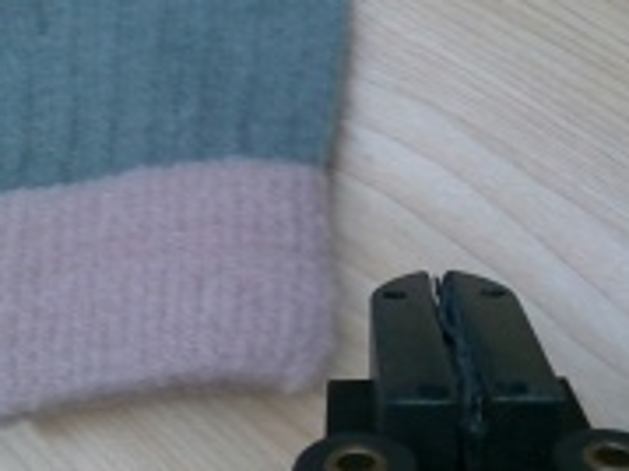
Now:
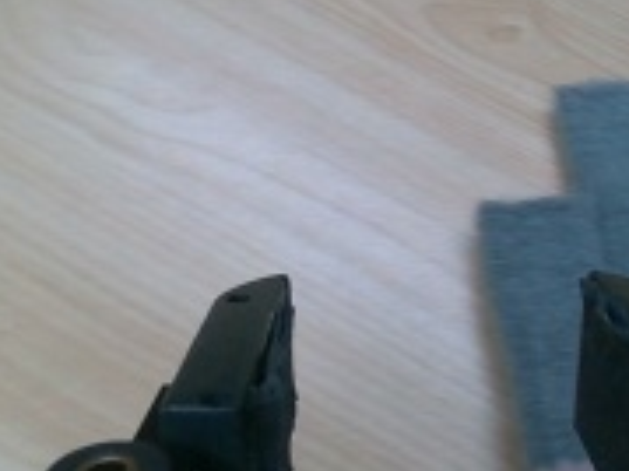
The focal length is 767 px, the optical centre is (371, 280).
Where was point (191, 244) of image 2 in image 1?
out of view
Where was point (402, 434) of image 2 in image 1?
out of view
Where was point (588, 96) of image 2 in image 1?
out of view
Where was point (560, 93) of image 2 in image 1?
out of view
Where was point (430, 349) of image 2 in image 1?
out of view
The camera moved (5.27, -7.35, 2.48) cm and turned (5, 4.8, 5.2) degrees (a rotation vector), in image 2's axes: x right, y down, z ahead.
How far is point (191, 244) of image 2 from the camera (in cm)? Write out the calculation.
Match in image 1: out of view, so can't triangulate
Depth ≈ 19.2 cm
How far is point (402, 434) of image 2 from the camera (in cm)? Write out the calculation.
Match in image 1: out of view, so can't triangulate
Depth ≈ 17.3 cm
